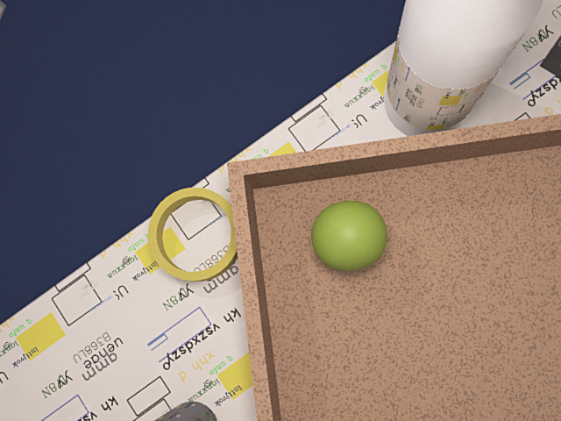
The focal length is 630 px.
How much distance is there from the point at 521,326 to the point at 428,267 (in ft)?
0.342

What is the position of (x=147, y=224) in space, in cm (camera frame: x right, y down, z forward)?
(-13.9, 1.5, 66.1)

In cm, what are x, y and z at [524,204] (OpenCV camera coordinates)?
(24.2, -0.6, 62.9)

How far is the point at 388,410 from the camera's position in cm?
61.0

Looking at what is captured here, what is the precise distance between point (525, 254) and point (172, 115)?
37.14 inches

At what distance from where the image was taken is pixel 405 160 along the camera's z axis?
613mm

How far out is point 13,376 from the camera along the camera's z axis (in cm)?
64.9

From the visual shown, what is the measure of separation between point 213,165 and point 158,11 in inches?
15.05

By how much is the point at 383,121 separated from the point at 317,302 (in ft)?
0.649

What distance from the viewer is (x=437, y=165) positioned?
64.2 centimetres

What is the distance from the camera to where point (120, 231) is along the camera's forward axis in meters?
1.364

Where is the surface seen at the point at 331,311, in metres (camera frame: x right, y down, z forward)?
(0.051, 0.100, 0.629)

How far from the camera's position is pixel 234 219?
578 mm

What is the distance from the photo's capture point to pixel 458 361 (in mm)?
612

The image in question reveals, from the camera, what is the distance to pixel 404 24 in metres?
0.469

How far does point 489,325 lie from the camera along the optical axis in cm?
61.4

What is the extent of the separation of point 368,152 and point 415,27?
155 millimetres

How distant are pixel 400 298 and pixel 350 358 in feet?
0.251
